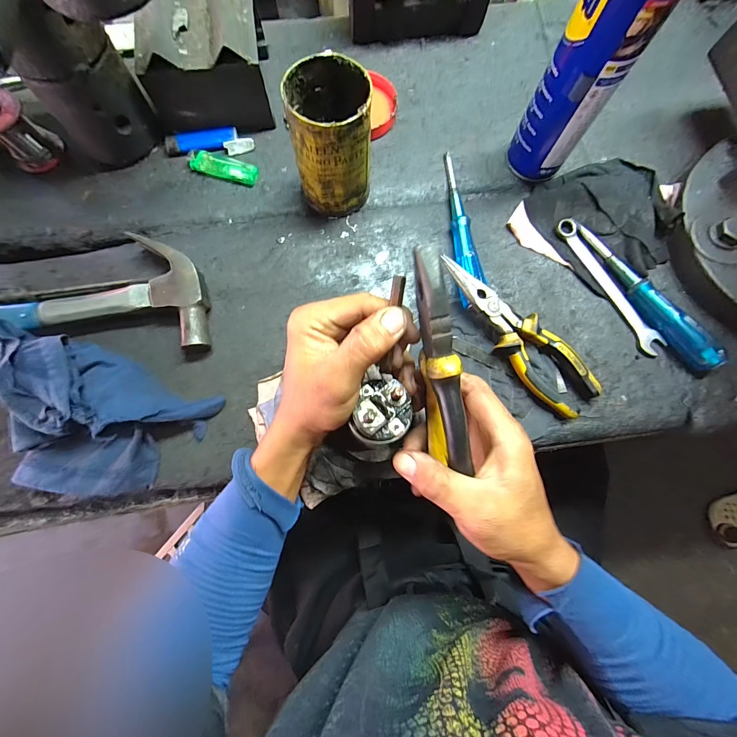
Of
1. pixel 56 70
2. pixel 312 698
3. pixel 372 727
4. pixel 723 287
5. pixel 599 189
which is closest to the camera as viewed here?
pixel 372 727

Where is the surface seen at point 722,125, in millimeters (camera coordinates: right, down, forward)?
(426, -292, 407)

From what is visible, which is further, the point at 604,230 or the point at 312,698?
the point at 604,230

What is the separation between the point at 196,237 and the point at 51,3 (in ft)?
0.59

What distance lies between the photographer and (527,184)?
1.300 feet

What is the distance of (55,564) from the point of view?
1.01 m

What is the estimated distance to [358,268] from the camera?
370 millimetres

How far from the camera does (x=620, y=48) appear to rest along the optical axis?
0.26 m

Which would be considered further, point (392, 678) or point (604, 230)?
point (604, 230)

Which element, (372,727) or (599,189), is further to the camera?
(599,189)

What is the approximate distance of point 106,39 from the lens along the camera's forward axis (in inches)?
12.27

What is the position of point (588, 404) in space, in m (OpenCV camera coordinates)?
(0.218, 0.035, 0.335)

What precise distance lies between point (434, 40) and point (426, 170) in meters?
0.20

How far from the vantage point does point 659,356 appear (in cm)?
34.3

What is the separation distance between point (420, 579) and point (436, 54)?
2.215 feet

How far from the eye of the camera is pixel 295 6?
2.226 ft

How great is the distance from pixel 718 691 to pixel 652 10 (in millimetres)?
493

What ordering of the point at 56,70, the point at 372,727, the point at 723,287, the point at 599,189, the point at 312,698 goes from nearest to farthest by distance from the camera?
1. the point at 372,727
2. the point at 312,698
3. the point at 56,70
4. the point at 723,287
5. the point at 599,189

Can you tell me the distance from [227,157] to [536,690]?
0.58 metres

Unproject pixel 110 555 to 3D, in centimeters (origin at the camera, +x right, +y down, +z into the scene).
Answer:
(-81.3, 58.8, 106.3)

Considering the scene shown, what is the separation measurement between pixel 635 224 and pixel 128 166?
56.8cm

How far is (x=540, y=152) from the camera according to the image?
0.36 m

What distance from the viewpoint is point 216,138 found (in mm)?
392
